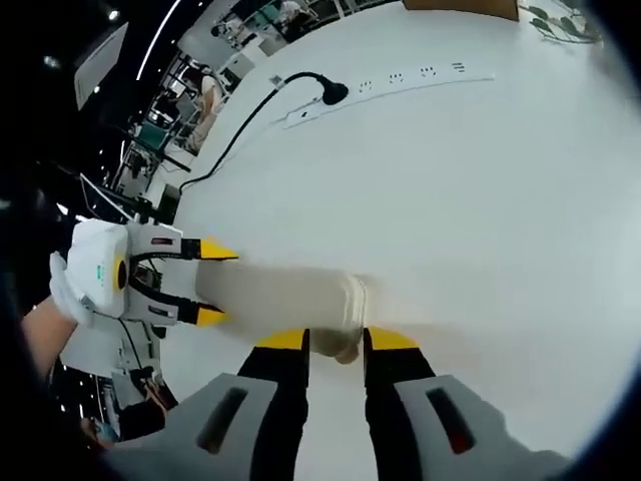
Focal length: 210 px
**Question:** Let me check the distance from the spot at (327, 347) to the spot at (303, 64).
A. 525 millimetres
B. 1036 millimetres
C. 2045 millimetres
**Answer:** A. 525 millimetres

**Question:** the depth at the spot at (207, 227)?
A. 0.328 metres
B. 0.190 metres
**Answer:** A. 0.328 metres

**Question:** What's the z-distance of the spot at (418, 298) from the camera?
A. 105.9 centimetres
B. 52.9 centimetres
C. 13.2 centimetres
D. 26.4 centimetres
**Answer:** C. 13.2 centimetres

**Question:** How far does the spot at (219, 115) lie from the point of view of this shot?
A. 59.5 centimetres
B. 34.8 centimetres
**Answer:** A. 59.5 centimetres

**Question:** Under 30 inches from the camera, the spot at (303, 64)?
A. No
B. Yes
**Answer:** B. Yes

